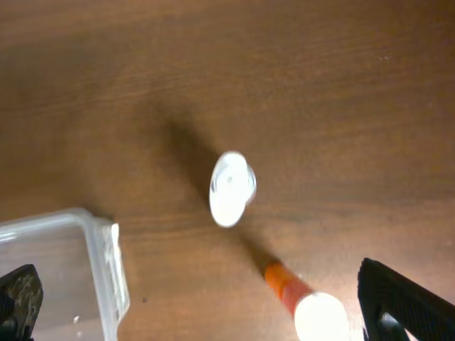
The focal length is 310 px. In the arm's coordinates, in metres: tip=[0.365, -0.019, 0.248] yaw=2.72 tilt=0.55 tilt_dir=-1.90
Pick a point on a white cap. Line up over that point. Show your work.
White cap: pixel (232, 179)
Spot straight below the gripper: (200, 227)
Error right in the picture ≈ 0.025 m
Error up in the picture ≈ 0.043 m
Picture right, in the arm's axes = (cos(yaw), sin(yaw)) = (cos(2.72), sin(2.72)) = (-0.912, 0.409)
Picture up, in the arm's axes = (-sin(yaw), cos(yaw)) = (-0.409, -0.912)
Move = error right × picture right + error up × picture up = 0.025 × (-0.912, 0.409) + 0.043 × (-0.409, -0.912) = (-0.040, -0.029) m
Target = tip + move = (0.365, -0.019) + (-0.040, -0.029) = (0.325, -0.048) m
Distance to move = √((-0.040)² + (-0.029)²) = 0.049 m
Already lined up (within 0.02 m)? 0.049 ≥ 0.02, so no
